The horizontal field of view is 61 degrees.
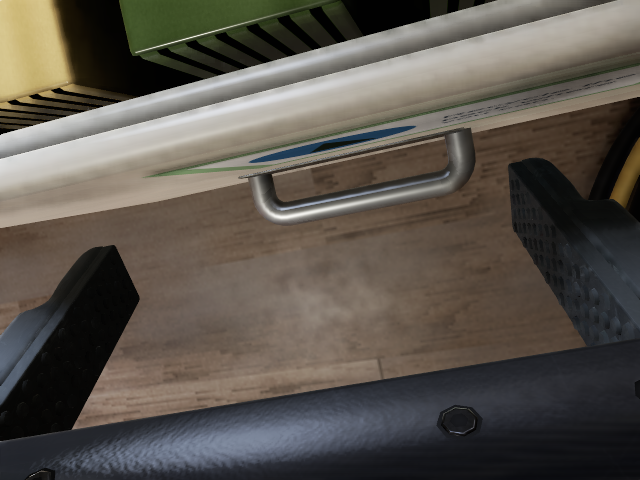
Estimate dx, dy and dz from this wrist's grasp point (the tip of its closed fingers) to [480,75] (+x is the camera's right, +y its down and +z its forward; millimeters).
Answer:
(27, -24, -73)

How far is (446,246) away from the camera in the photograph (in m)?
0.766

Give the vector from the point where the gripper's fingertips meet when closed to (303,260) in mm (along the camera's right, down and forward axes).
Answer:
(-22, 32, 657)

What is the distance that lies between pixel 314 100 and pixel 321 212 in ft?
0.567

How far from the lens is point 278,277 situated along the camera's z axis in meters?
0.825

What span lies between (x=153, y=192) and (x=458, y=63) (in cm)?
16.4

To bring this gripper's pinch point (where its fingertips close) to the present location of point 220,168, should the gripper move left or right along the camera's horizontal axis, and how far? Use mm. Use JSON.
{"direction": "left", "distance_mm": 23}

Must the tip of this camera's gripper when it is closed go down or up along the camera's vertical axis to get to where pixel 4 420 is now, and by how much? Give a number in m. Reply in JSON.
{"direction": "down", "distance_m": 0.035}

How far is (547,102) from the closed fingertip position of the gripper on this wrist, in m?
0.078

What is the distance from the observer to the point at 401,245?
77.9cm

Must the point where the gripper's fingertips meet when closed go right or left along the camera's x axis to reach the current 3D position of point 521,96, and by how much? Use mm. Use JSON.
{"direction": "right", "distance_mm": 44}

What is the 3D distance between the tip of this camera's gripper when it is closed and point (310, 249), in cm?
65.2

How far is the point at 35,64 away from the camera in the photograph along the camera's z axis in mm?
132

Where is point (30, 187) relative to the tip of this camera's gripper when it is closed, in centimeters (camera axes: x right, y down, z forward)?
(-5.2, -0.9, -5.3)

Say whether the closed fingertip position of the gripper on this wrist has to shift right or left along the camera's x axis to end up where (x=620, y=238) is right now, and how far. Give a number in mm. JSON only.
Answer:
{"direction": "right", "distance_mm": 59}

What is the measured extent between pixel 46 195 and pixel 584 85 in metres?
0.118

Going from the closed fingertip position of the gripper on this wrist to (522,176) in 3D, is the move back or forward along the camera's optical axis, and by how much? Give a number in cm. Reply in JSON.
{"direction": "back", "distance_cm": 2.1}

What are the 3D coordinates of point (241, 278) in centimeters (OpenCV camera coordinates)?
(-12.0, 5.9, 83.8)

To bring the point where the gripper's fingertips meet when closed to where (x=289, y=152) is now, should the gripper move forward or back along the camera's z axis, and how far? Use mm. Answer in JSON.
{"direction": "back", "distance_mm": 20}

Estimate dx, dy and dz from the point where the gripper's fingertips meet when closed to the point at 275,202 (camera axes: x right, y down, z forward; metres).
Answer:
(-0.019, -0.017, 0.111)
